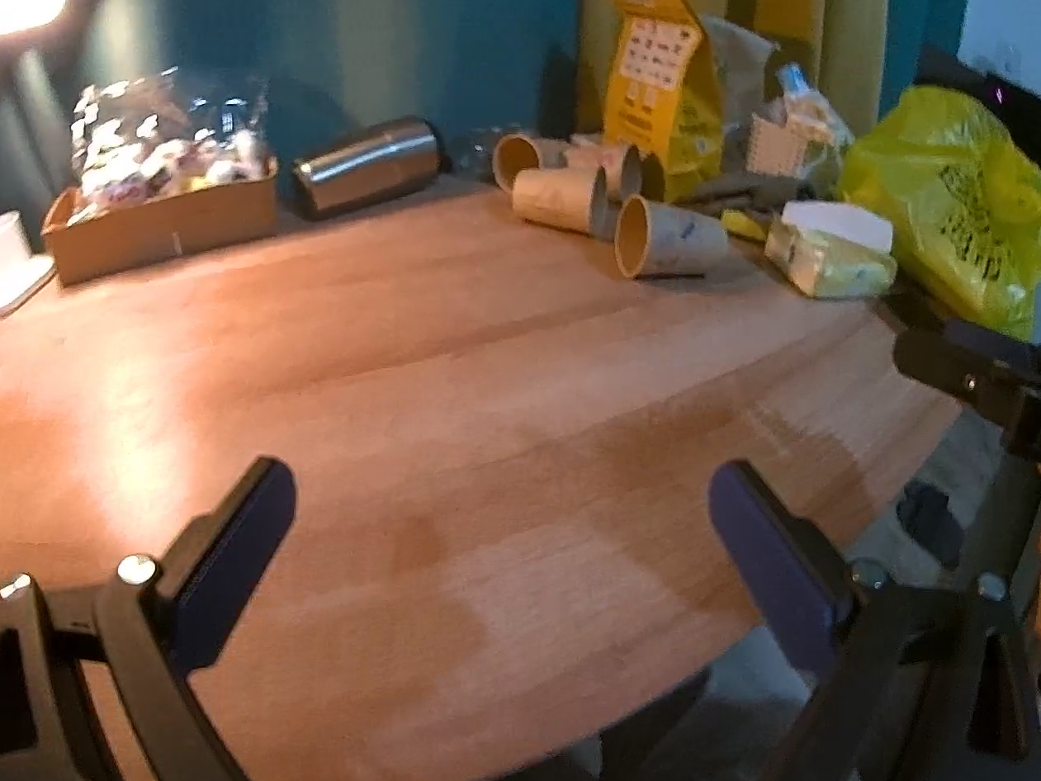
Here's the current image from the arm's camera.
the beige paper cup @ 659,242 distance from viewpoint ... 395 mm
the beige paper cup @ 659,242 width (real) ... 60 mm
